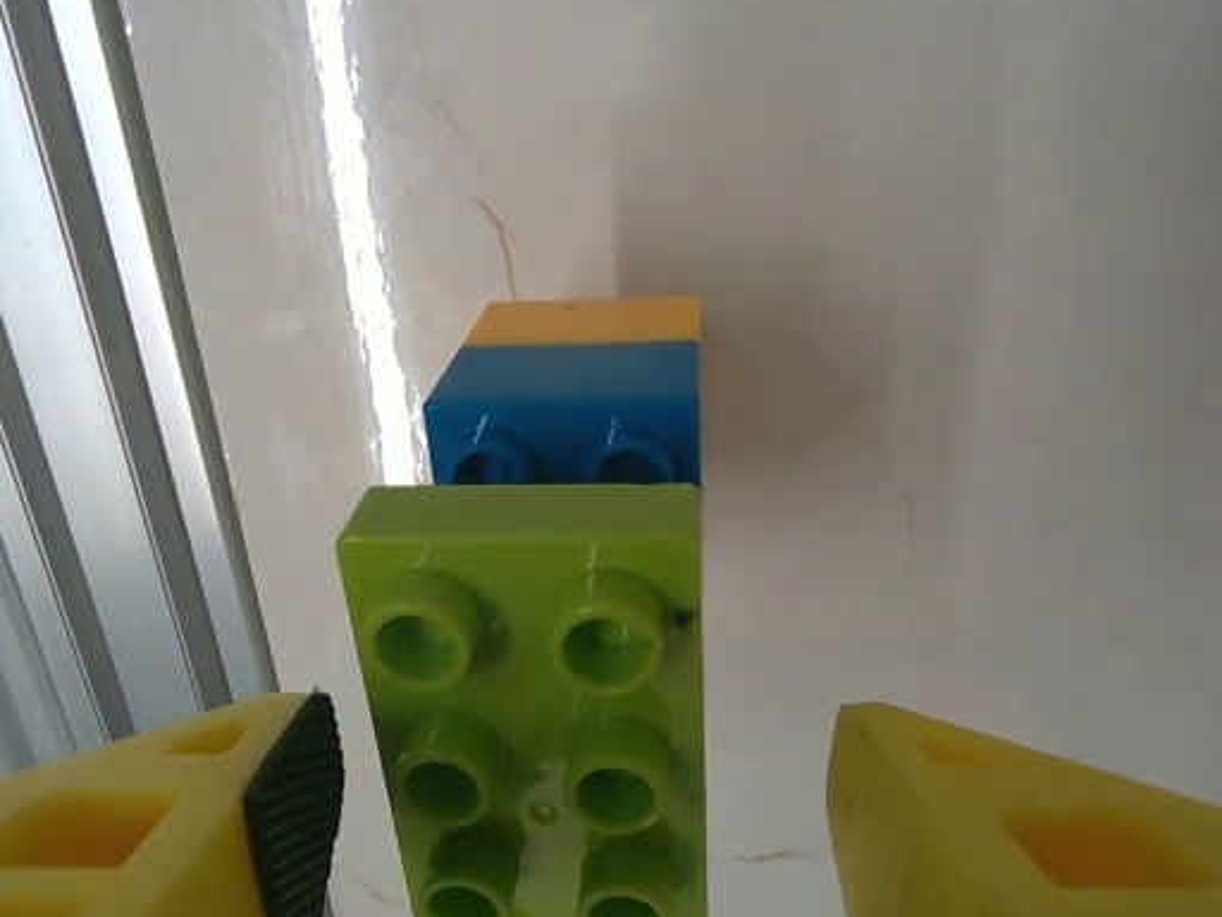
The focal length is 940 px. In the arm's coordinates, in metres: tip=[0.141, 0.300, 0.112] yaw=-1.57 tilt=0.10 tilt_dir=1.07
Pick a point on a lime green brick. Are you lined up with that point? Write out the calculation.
Lime green brick: at (538, 786)
Going straight down, the gripper lands at: (581, 741)
Error right in the image ≈ -0.004 m
Error up in the image ≈ -0.001 m
Image right, in the arm's axes = (cos(yaw), sin(yaw)) = (cos(-1.57), sin(-1.57)) = (0.001, -1.000)
Image up, in the arm's axes = (-sin(yaw), cos(yaw)) = (1.000, 0.001)
Move = error right · image right + error up · image up = -0.004 · (0.001, -1.000) + (-0.001) · (1.000, 0.001) = (-0.001, 0.004) m
New position = tip + move = (0.141, 0.300) + (-0.001, 0.004) = (0.140, 0.304) m
Distance to move = √((-0.001)² + 0.004²) = 0.004 m
Lined up (within 0.02 m)? 0.004 < 0.02, so yes
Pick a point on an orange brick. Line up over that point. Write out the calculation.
Orange brick: at (585, 321)
Going straight down, the gripper lands at: (581, 741)
Error right in the image ≈ -0.004 m
Error up in the image ≈ 0.027 m
Image right, in the arm's axes = (cos(yaw), sin(yaw)) = (cos(-1.57), sin(-1.57)) = (0.001, -1.000)
Image up, in the arm's axes = (-sin(yaw), cos(yaw)) = (1.000, 0.001)
Move = error right · image right + error up · image up = -0.004 · (0.001, -1.000) + 0.027 · (1.000, 0.001) = (0.027, 0.004) m
New position = tip + move = (0.141, 0.300) + (0.027, 0.004) = (0.168, 0.304) m
Distance to move = √(0.027² + 0.004²) = 0.027 m
Lined up already (within 0.02 m)? 0.027 ≥ 0.02, so no
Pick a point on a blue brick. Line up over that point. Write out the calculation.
Blue brick: at (569, 419)
Going straight down, the gripper lands at: (581, 741)
Error right in the image ≈ -0.004 m
Error up in the image ≈ 0.026 m
Image right, in the arm's axes = (cos(yaw), sin(yaw)) = (cos(-1.57), sin(-1.57)) = (0.001, -1.000)
Image up, in the arm's axes = (-sin(yaw), cos(yaw)) = (1.000, 0.001)
Move = error right · image right + error up · image up = -0.004 · (0.001, -1.000) + 0.026 · (1.000, 0.001) = (0.026, 0.004) m
New position = tip + move = (0.141, 0.300) + (0.026, 0.004) = (0.167, 0.304) m
Distance to move = √(0.026² + 0.004²) = 0.026 m
Lined up already (within 0.02 m)? 0.026 ≥ 0.02, so no
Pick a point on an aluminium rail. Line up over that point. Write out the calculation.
Aluminium rail: at (25, 311)
Going straight down, the gripper lands at: (581, 741)
Error right in the image ≈ -0.128 m
Error up in the image ≈ 0.007 m
Image right, in the arm's axes = (cos(yaw), sin(yaw)) = (cos(-1.57), sin(-1.57)) = (0.001, -1.000)
Image up, in the arm's axes = (-sin(yaw), cos(yaw)) = (1.000, 0.001)
Move = error right · image right + error up · image up = -0.128 · (0.001, -1.000) + 0.007 · (1.000, 0.001) = (0.007, 0.128) m
New position = tip + move = (0.141, 0.300) + (0.007, 0.128) = (0.148, 0.428) m
Distance to move = √(0.007² + 0.128²) = 0.128 m
Lined up already (within 0.02 m)? 0.128 ≥ 0.02, so no
